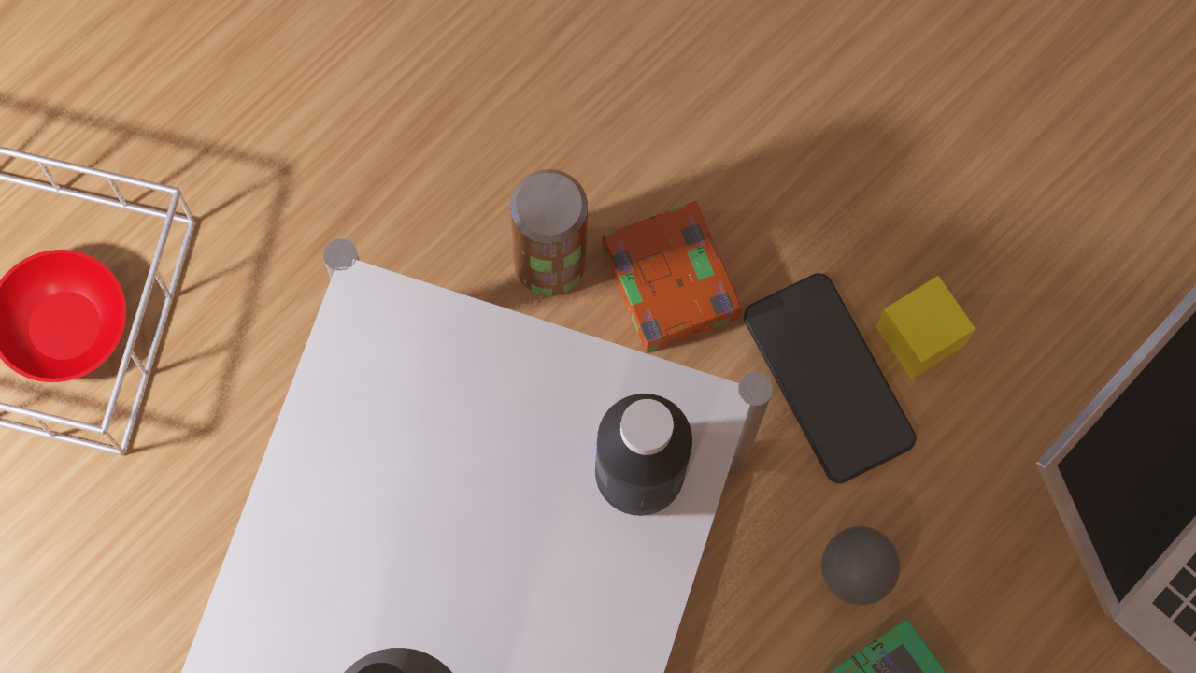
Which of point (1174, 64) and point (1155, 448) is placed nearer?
point (1155, 448)

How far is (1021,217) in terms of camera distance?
167.6cm

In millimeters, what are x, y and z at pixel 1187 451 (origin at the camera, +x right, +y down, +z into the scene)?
(407, 79, 1551)

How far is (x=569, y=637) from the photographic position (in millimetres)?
1382

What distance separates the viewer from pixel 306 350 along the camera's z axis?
1.43 metres

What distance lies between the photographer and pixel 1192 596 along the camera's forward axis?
1.59 m

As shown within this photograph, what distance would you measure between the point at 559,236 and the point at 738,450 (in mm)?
192

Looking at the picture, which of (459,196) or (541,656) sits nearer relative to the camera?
(541,656)

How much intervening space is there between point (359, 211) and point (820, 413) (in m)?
0.37

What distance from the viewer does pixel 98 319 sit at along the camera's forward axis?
5.379 feet

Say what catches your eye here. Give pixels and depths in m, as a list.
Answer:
- box (671,276): 1.631 m
- bowl (59,315): 1.640 m

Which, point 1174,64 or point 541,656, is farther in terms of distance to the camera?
point 1174,64

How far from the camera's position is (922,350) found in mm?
1598

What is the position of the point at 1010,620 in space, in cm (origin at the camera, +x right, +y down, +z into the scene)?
(29.3, 20.1, 159.4)

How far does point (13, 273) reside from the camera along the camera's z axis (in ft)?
5.32

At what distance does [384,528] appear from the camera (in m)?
1.40

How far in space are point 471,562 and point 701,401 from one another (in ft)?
0.58

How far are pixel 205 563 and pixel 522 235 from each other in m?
0.33
